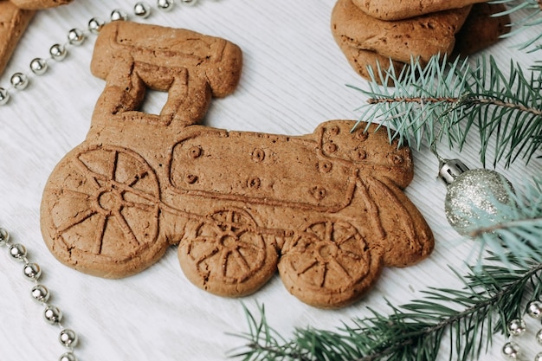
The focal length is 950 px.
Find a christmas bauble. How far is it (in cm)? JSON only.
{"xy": [476, 198], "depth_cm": 37.8}
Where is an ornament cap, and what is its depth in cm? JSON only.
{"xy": [450, 170], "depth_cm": 39.5}
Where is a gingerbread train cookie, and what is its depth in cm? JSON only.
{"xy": [224, 184], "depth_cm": 39.3}
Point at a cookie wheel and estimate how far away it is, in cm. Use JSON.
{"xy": [102, 212], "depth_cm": 38.8}
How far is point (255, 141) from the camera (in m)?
0.403
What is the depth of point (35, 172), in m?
0.413
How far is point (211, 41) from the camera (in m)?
0.423
